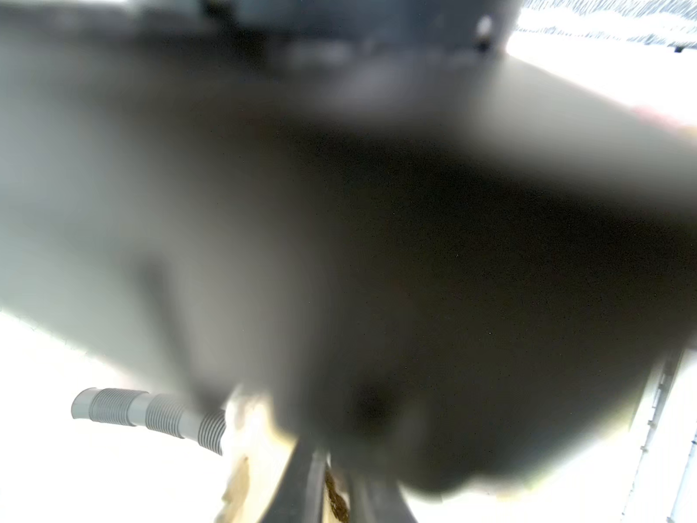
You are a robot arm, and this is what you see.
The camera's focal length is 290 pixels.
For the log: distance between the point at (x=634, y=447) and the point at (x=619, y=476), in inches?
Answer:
1.2 inches
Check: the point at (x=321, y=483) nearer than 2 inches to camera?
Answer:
no
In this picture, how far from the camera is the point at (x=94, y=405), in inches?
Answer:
I'd say 17.3 inches.
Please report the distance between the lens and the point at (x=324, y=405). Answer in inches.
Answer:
It's roughly 7.9 inches from the lens.
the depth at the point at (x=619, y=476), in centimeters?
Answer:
30.3 centimeters.
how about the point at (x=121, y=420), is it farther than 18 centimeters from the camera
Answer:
yes
